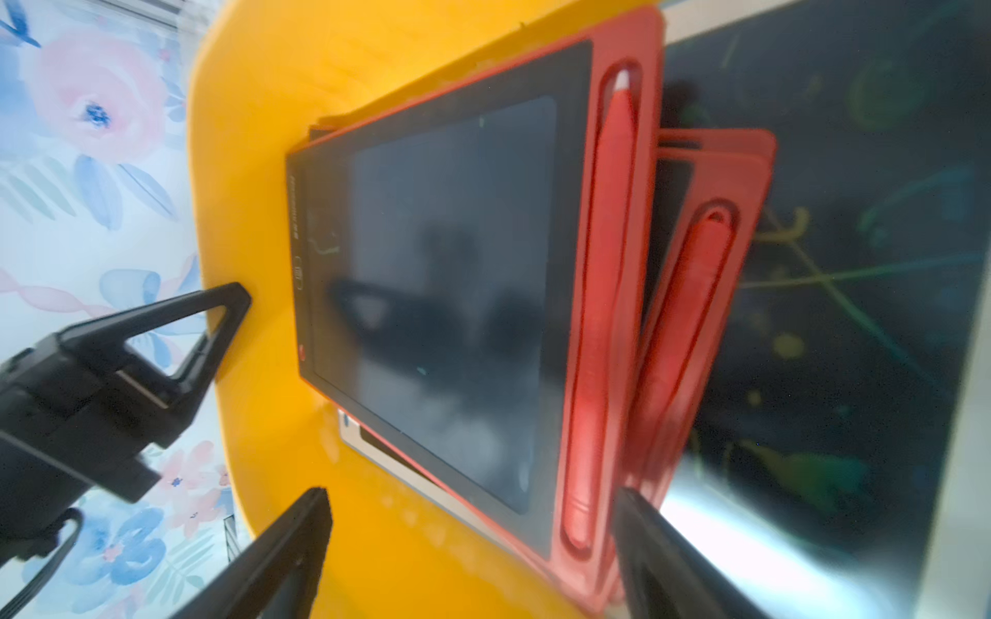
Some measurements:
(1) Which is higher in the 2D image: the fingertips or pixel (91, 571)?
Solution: the fingertips
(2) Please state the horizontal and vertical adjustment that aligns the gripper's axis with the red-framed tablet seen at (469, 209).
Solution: 0.3 cm to the left, 6.3 cm up
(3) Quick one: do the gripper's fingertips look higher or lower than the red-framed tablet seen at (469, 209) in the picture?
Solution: lower
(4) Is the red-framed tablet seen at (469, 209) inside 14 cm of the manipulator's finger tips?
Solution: yes
